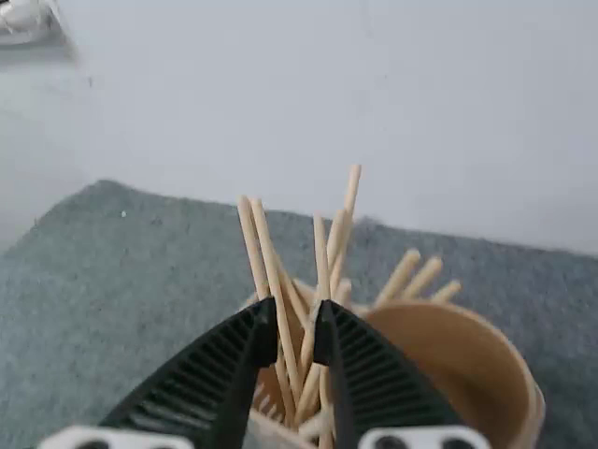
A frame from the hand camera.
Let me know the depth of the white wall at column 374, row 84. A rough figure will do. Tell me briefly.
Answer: Around 38cm.
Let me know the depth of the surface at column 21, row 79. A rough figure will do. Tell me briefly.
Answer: Around 56cm.
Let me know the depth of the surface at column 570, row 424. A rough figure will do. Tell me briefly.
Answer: Around 31cm.
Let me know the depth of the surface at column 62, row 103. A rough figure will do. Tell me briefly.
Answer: Around 56cm.
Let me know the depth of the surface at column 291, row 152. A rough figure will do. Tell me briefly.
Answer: Around 47cm.
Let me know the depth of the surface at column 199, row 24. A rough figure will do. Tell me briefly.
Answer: Around 40cm.
